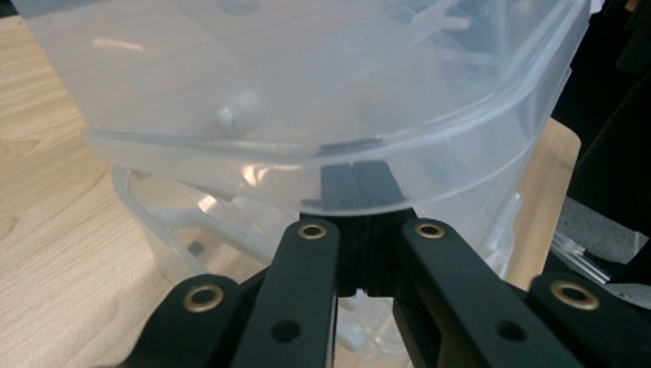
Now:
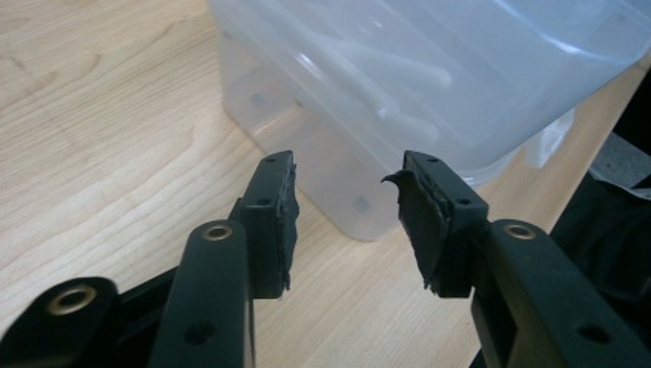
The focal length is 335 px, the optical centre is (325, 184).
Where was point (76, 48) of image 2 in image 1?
out of view
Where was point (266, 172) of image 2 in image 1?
on the gripper
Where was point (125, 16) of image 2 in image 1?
[53, 169]
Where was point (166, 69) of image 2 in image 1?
[94, 225]
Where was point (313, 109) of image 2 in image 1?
hidden
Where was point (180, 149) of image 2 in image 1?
[102, 323]
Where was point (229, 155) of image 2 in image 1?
hidden
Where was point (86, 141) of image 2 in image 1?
out of view
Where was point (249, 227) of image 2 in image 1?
on the gripper
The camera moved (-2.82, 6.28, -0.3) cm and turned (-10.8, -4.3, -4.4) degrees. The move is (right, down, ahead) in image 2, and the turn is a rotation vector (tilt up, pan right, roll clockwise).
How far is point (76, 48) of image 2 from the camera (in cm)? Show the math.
In image 1: out of view, so can't triangulate
Depth: about 25.8 cm
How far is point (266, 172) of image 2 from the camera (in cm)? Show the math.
In image 1: it moves with the camera, so can't triangulate
Depth: about 9.8 cm
